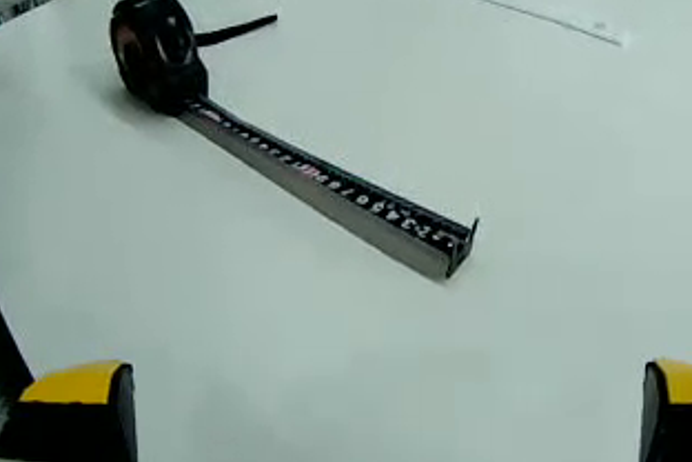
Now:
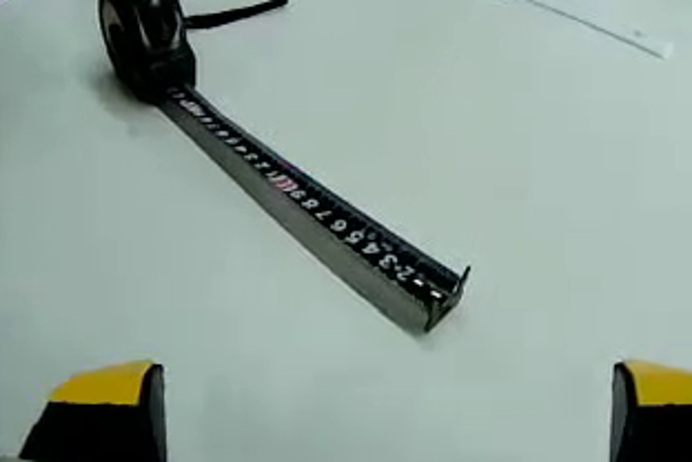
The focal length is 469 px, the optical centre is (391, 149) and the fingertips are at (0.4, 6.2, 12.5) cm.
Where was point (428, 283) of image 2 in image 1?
[445, 237]
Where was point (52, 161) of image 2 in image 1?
[80, 170]
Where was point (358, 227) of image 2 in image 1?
[378, 200]
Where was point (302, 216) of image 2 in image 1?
[328, 196]
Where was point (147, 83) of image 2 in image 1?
[165, 96]
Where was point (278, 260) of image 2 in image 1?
[306, 238]
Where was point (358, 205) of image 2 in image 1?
[375, 182]
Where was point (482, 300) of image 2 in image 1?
[493, 249]
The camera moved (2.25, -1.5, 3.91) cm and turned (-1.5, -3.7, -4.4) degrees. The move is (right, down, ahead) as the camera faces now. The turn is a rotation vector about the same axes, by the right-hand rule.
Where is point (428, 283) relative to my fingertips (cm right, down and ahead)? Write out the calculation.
In image 1: (445, 237)
Lens distortion: small
With the camera's turn undone = (445, 237) rotated by (1.5, 3.7, 4.4) degrees = (469, 230)
Shift in y = 230 − 283 = -53 px
Pixels from centre = 230 − 149 = 81 px
Depth = (focal length × move down − pixels from centre × move ahead) ÷ shift = (469 × (-1.5) − 81 × 3.91) ÷ (-53) = (-703.5 − 316.71) ÷ (-53) = -1020.21 ÷ (-53) = 19.2 cm
Right of the camera ≈ 1.5 cm
Down from the camera ≈ 5.7 cm
Offset = (right, down, depth) − fingertips = (1.5, 5.7, 19.2) − (0.4, 6.2, 12.5) = (1.1, -0.5, 6.7) cm
Is that point where the fingertips would close? no
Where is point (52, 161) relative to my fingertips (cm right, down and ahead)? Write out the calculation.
In image 1: (80, 170)
Lens distortion: too large to triangulate
Depth by eye ≈ 24.1 cm
Right of the camera ≈ -21.6 cm
Down from the camera ≈ 0.7 cm
Offset = (right, down, depth) − fingertips = (-21.6, 0.7, 24.1) − (0.4, 6.2, 12.5) = (-22.0, -5.5, 11.6) cm
Is that point where the fingertips would close? no
